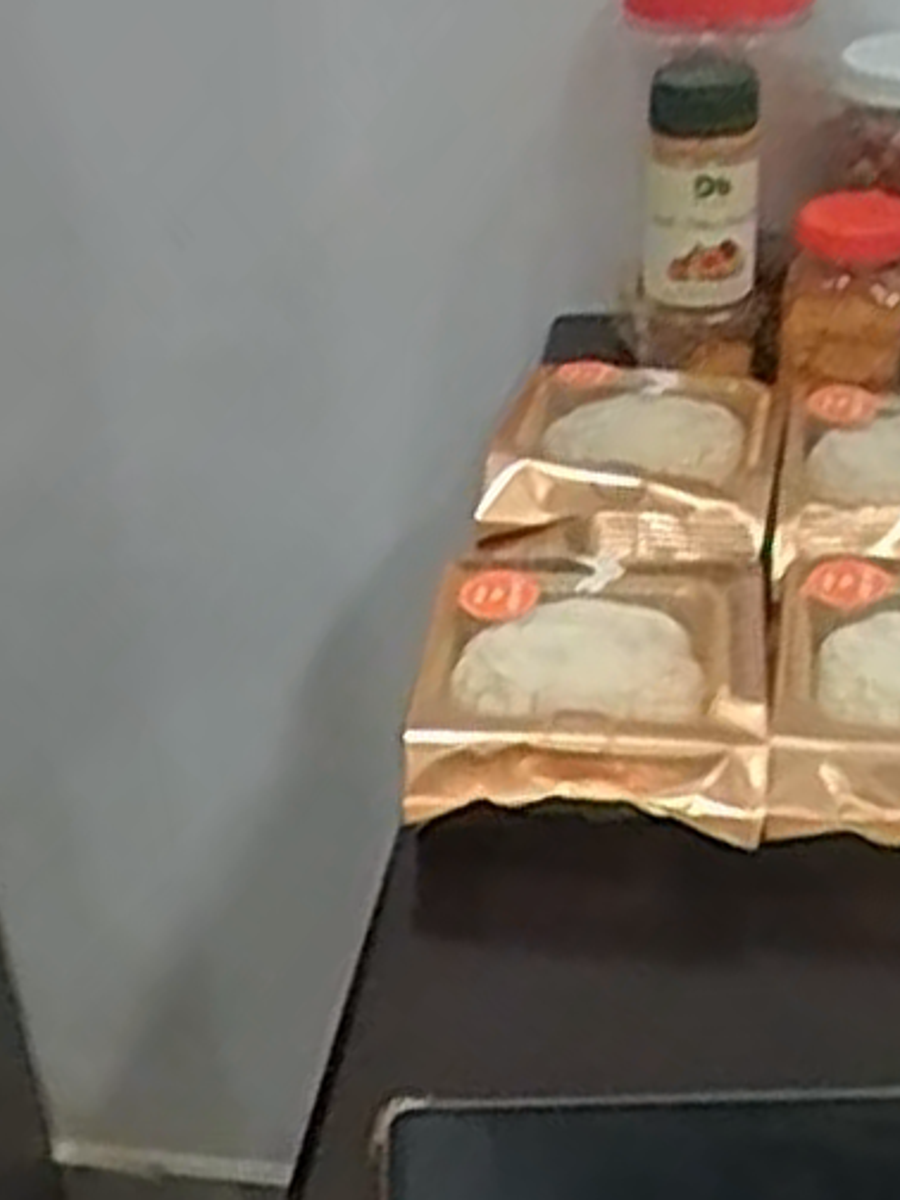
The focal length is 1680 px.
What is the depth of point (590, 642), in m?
0.496
